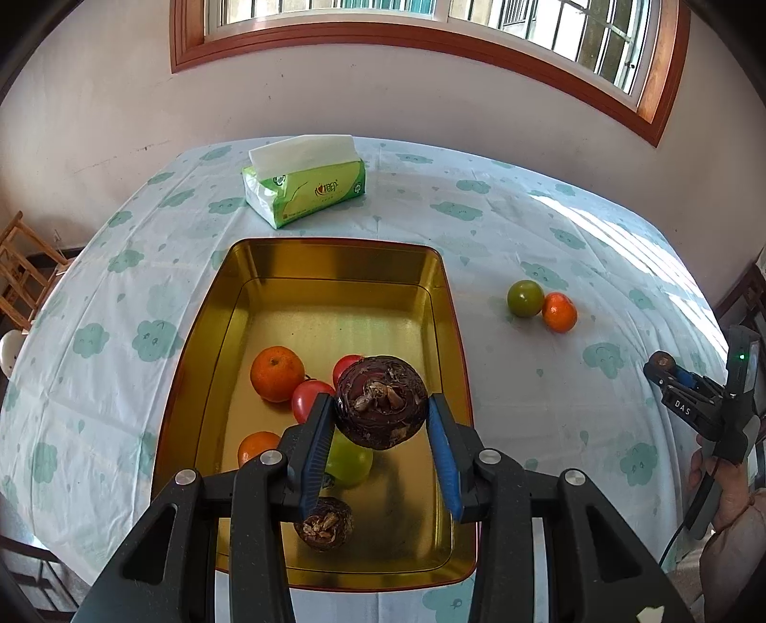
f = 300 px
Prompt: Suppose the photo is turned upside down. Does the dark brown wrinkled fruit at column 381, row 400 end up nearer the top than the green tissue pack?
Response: yes

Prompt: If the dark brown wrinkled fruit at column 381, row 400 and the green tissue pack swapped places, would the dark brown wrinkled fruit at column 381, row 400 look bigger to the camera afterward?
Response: no

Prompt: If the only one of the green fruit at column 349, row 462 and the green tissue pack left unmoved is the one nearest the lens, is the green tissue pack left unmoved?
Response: no

